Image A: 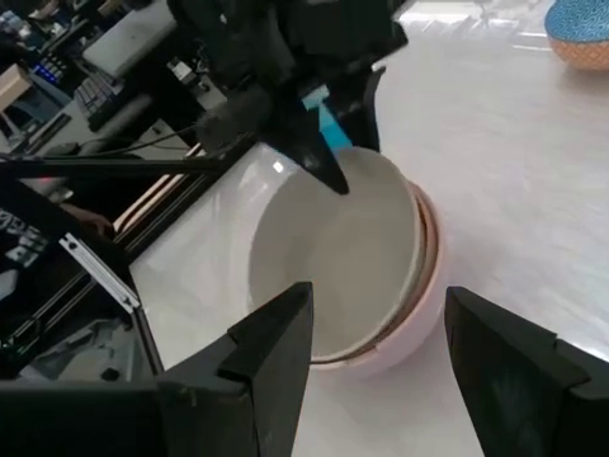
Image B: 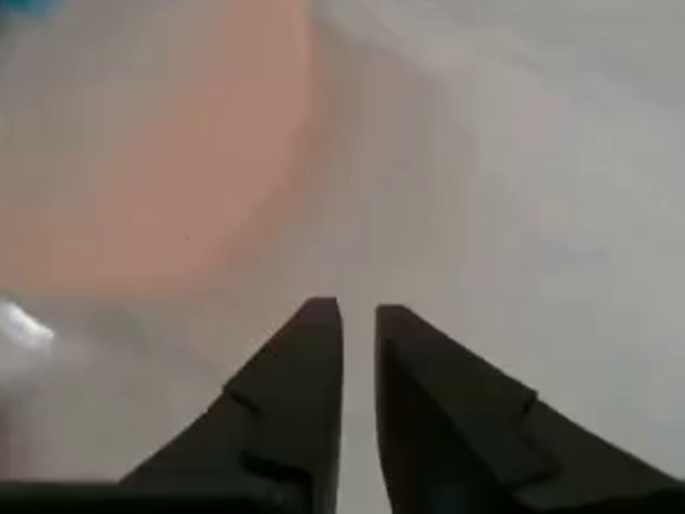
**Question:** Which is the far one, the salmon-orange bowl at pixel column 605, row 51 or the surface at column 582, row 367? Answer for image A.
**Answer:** salmon-orange bowl at pixel column 605, row 51

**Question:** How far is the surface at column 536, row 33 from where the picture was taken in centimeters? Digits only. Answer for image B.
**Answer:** 17.8

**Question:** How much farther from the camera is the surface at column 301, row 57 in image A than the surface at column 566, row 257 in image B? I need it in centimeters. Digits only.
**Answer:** 13.4

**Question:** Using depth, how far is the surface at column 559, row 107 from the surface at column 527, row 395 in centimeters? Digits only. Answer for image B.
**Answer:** 10.5

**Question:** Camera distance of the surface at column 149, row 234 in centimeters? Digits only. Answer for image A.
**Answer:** 69.8

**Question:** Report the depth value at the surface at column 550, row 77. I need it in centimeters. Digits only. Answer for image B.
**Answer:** 17.1

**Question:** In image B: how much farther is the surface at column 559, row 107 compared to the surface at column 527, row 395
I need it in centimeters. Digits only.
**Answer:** 9.0

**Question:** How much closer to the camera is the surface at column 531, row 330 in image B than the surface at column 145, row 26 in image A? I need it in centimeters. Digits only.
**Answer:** 92.3

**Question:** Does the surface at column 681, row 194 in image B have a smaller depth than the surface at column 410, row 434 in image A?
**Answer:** yes

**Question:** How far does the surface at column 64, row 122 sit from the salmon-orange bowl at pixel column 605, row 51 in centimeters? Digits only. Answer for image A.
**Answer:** 131.9

